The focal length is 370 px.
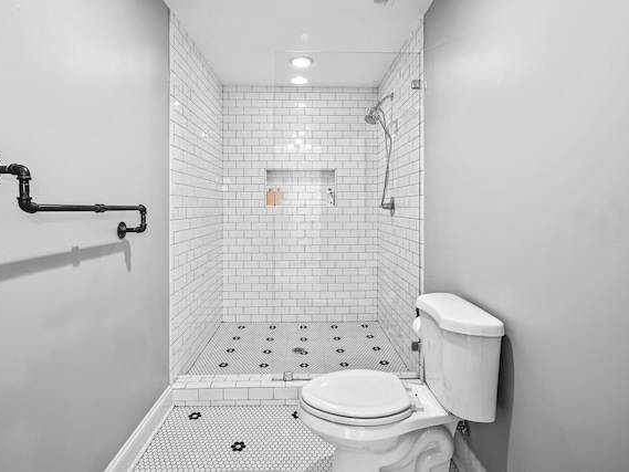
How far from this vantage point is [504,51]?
139cm

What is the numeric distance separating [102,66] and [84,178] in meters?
0.48

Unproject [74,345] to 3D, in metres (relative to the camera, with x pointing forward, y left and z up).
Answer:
(1.32, 0.85, -0.39)

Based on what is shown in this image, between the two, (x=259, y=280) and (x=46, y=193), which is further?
(x=259, y=280)

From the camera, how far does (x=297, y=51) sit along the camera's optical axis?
8.46 ft

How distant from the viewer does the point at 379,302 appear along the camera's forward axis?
290cm

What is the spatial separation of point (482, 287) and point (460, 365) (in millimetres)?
362

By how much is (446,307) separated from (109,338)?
4.59ft

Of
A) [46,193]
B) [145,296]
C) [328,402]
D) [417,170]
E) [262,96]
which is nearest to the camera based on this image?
[46,193]

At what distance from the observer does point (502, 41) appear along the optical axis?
4.61 feet

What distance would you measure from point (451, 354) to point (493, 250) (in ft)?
1.44

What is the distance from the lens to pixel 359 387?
61.8 inches

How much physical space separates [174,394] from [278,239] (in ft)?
3.97

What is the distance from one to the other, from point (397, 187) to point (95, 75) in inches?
73.4

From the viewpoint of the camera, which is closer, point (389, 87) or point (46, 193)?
point (46, 193)

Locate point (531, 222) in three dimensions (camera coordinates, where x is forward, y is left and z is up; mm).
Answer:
(1240, -715, 44)

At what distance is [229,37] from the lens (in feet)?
8.62

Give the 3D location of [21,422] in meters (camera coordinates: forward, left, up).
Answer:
(1.07, 0.85, -0.54)

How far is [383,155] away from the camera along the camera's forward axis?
8.62 feet

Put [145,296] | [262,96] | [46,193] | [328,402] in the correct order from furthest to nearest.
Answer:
1. [262,96]
2. [145,296]
3. [328,402]
4. [46,193]

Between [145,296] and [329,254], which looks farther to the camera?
[329,254]

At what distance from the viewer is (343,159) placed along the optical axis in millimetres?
2570

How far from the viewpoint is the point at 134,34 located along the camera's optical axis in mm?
1782
